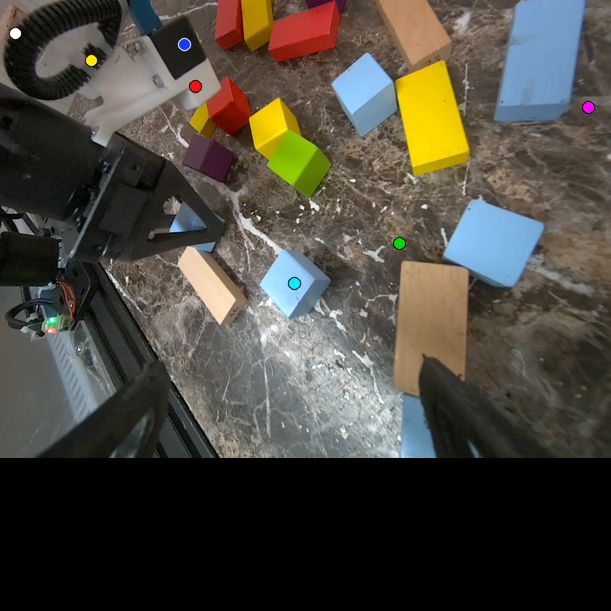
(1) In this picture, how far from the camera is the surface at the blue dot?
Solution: roughly 15 cm
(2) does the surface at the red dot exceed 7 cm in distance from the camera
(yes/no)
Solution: yes
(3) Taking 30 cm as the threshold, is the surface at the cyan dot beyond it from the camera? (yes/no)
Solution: no
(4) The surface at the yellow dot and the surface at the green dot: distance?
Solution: roughly 20 cm
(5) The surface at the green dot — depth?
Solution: roughly 17 cm
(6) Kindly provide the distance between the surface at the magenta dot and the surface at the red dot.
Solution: roughly 22 cm
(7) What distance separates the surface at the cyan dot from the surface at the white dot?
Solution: roughly 17 cm
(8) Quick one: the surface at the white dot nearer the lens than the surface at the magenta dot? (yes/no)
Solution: yes
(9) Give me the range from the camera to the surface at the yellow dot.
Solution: roughly 13 cm
